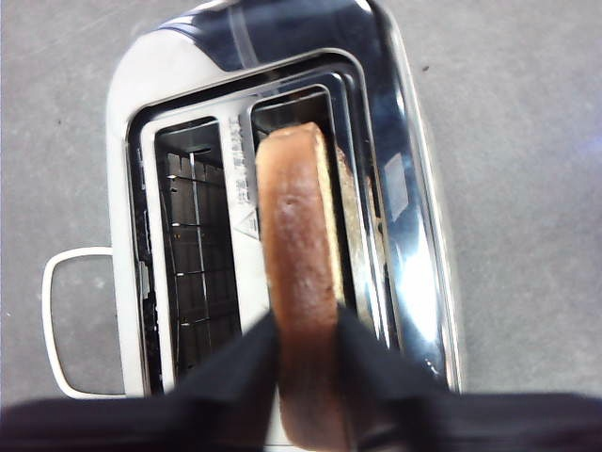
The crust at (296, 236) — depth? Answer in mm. 113 mm.
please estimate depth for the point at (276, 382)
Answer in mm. 113 mm.
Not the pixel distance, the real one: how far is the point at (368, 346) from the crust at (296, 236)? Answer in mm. 33 mm.
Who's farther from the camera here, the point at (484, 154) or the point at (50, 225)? The point at (50, 225).
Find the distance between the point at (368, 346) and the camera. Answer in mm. 98 mm.
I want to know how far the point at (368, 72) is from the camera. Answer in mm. 170 mm.
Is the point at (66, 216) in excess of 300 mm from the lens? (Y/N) Y.
